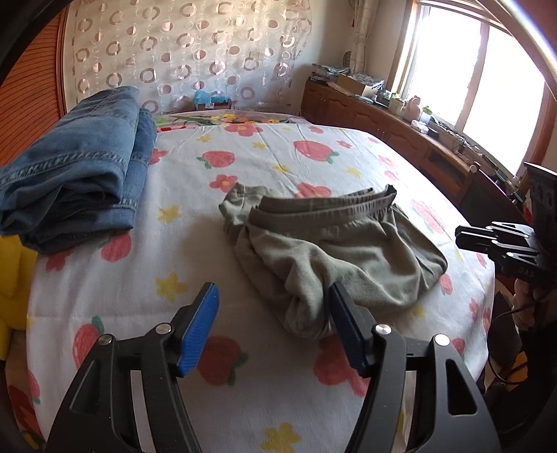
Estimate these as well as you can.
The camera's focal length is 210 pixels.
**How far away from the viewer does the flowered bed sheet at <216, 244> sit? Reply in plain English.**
It's about 7.0 inches away.

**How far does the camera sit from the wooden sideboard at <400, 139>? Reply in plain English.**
I'd say 46.7 inches.

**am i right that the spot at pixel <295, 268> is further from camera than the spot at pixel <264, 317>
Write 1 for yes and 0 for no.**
0

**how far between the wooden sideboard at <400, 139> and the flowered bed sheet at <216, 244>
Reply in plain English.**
59.7 inches or so.

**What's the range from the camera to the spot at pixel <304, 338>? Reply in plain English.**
Estimated at 5.4 inches.

